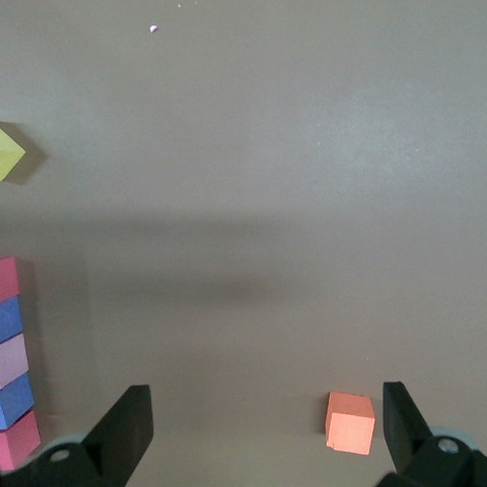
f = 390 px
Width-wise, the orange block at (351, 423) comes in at 2.7 inches.
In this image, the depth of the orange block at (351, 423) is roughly 21.9 inches.
